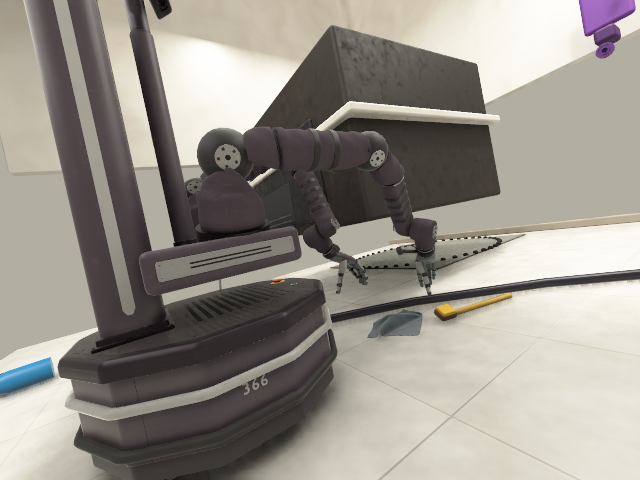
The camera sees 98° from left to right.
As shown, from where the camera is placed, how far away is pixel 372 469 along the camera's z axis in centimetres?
44.8

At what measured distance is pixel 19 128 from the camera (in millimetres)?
1951

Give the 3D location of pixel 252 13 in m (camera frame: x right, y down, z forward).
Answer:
(-0.710, -2.383, 2.945)

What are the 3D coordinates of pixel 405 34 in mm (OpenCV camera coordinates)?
(915, -2199, 2995)

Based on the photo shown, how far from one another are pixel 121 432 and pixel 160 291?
233 millimetres

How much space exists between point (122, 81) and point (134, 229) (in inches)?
97.79

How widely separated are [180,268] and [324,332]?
33.5cm

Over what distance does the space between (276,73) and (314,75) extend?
7.125ft

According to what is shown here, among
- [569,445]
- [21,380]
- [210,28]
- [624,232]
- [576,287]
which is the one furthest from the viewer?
[210,28]

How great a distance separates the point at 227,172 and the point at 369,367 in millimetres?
613

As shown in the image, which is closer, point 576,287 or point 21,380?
point 576,287

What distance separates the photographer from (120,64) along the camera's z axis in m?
2.293

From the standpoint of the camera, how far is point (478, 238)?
269.9 cm

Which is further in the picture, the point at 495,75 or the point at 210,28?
the point at 210,28

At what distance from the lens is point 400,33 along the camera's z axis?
9.982 feet

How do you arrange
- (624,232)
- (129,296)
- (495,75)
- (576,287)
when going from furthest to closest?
1. (495,75)
2. (624,232)
3. (576,287)
4. (129,296)

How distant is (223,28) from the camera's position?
276.9 centimetres

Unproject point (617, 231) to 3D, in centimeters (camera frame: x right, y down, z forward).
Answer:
(194.7, -5.6, 183.2)

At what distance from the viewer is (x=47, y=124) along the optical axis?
2029 mm

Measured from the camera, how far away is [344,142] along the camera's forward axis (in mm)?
648

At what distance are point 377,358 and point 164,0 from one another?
3.640 ft

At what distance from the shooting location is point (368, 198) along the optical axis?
110.2cm

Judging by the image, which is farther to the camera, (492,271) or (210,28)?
(210,28)
